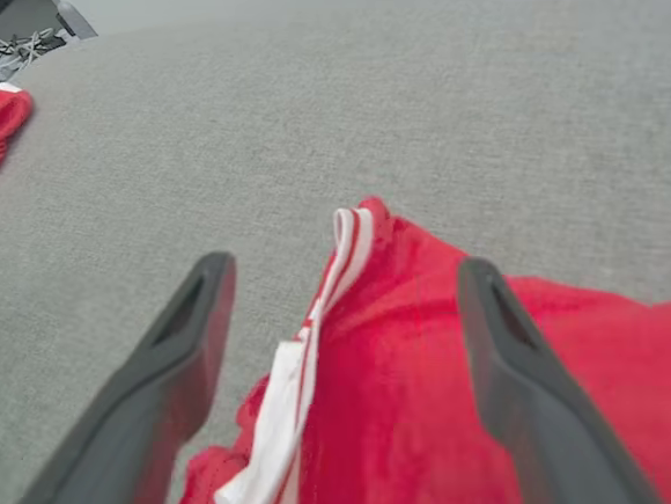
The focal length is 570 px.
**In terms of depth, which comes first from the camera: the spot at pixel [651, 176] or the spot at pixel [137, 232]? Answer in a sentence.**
The spot at pixel [651, 176] is nearer.

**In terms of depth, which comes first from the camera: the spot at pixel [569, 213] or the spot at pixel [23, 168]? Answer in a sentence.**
The spot at pixel [569, 213] is nearer.

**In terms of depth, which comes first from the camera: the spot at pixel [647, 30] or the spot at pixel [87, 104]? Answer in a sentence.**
The spot at pixel [647, 30] is nearer.

